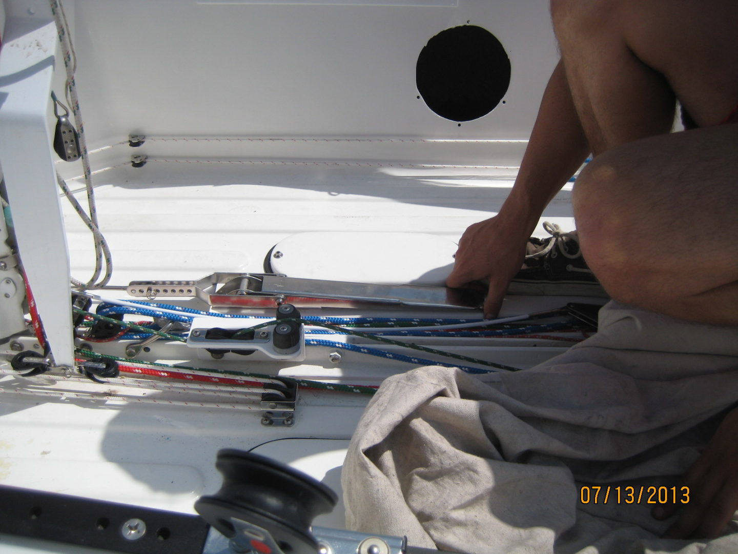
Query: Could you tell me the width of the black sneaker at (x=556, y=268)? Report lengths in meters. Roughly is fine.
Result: around 0.11 meters
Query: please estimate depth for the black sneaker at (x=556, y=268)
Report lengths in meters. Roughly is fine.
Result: around 1.40 meters
